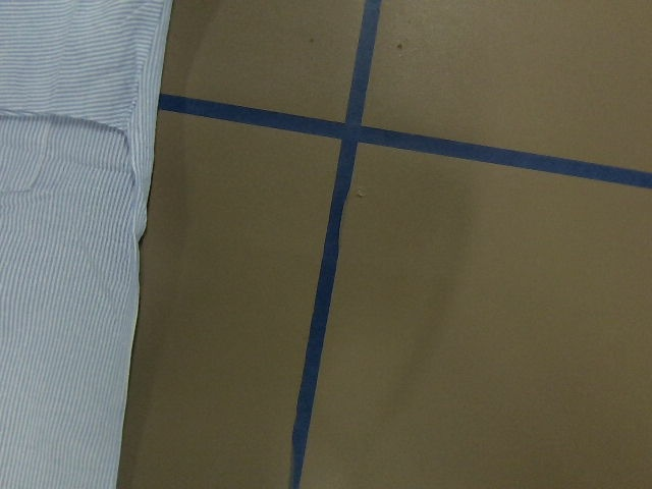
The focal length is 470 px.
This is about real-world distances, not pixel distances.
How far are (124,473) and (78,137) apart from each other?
209 mm

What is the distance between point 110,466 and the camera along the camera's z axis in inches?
11.47

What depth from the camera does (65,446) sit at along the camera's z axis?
288 millimetres

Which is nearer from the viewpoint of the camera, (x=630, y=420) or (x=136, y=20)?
(x=136, y=20)

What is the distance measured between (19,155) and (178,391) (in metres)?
0.171

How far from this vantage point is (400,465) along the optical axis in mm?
296

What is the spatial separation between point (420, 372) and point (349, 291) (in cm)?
6.7

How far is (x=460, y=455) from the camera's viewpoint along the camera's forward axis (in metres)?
0.297

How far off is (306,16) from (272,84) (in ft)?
0.152

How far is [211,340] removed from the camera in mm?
292

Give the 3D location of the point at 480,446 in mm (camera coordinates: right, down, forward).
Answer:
(96, 128, 297)

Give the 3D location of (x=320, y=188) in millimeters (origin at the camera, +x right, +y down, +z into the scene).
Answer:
(-4, -33, 292)

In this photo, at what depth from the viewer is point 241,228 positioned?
29.2 centimetres

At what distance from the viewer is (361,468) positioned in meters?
0.295

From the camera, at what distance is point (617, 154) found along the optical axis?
29.4 centimetres

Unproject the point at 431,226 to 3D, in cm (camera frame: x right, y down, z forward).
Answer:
(6.5, -1.0, 29.3)

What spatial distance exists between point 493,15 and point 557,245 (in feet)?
0.486

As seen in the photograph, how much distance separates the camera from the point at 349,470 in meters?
0.295

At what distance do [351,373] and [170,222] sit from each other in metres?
0.146
